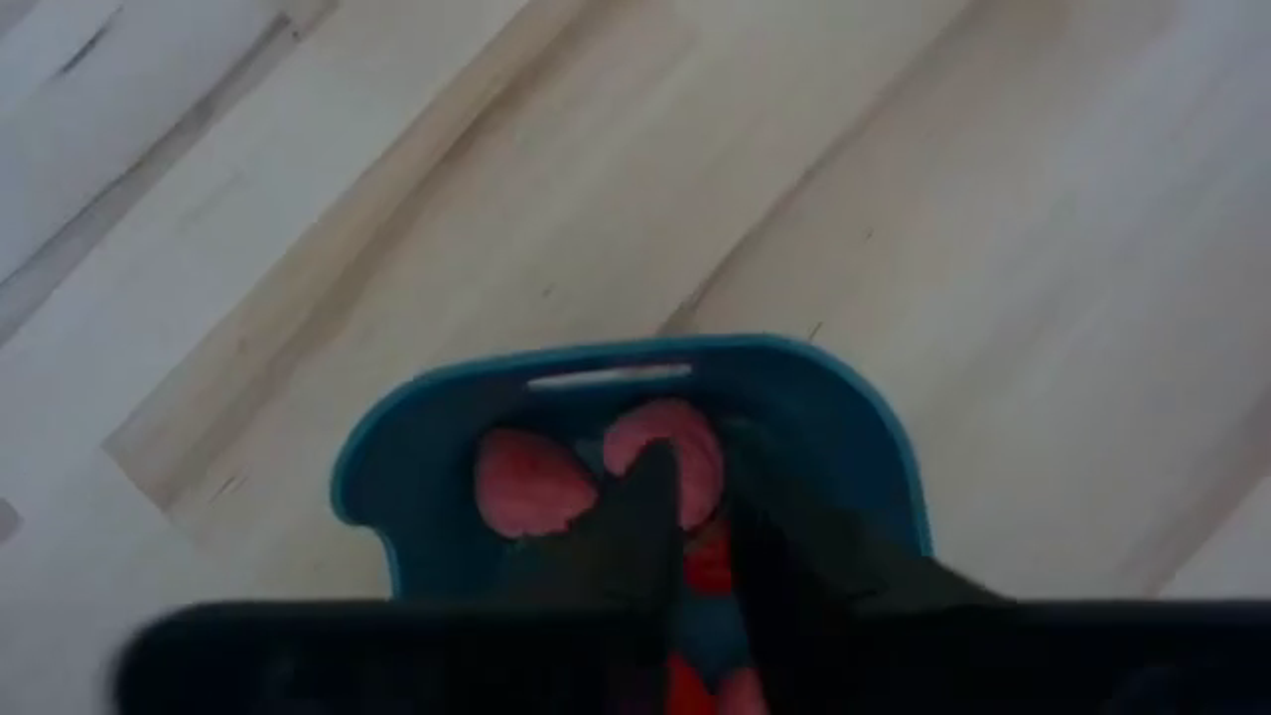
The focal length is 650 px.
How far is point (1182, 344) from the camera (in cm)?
16.8
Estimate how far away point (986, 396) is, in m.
0.17
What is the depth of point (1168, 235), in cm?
17.1
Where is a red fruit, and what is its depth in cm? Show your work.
Pixel: (537, 489)
Opposite edges: (475, 483), (590, 483)
Size in the image = 590 - 475 = 115 px
Physical size ≈ 2.6 cm
Depth = focal length · physical size / size in the image = 650 · 2.6 / 115 = 14.7 cm
